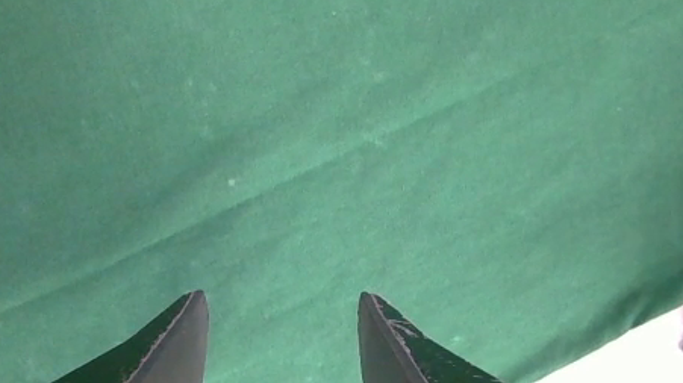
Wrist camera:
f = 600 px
Horizontally, the green cloth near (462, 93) is offset from the gripper to the right.
The remaining forward travel before the fingers are even with the green cloth is 9.9 cm.
